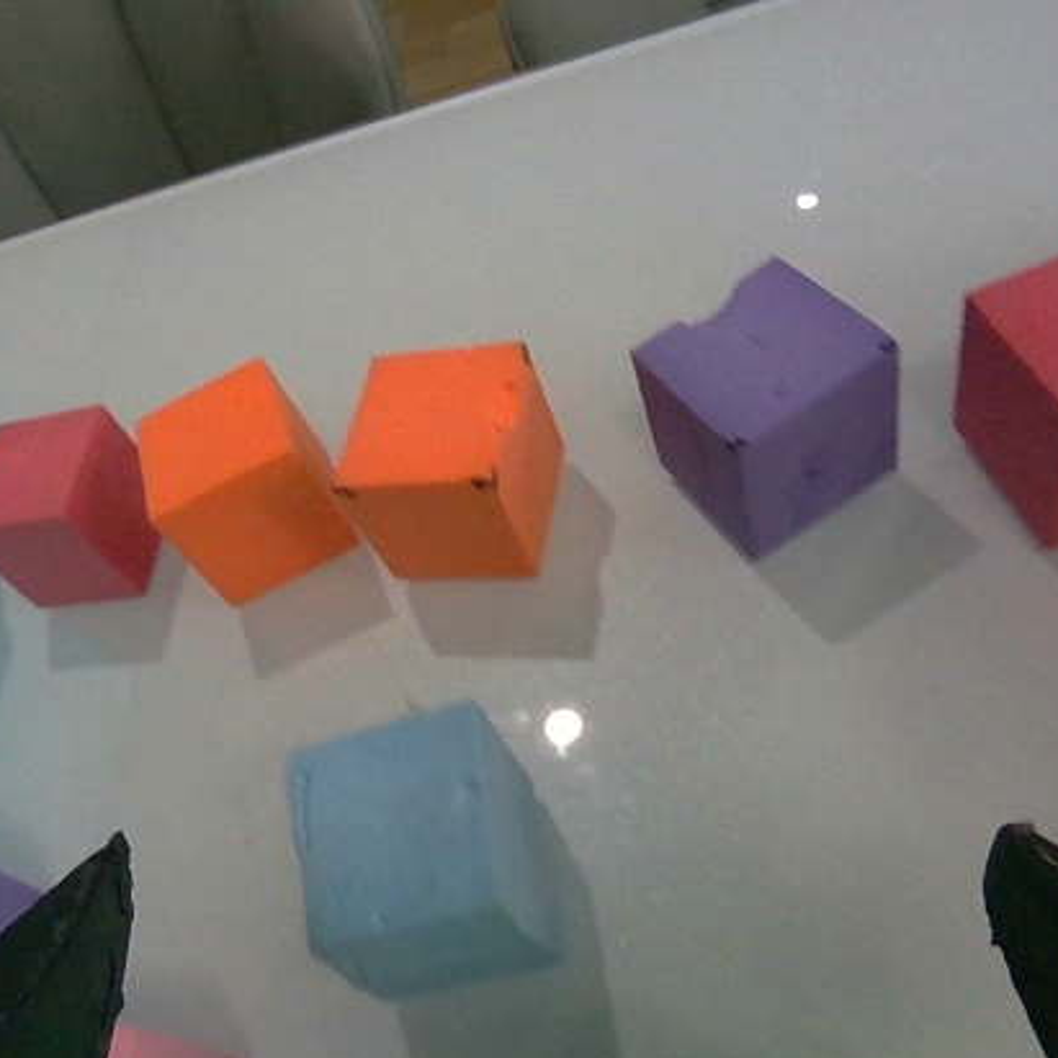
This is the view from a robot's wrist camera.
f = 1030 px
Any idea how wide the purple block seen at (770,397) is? 8.4 cm
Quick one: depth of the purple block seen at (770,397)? 31.1 cm
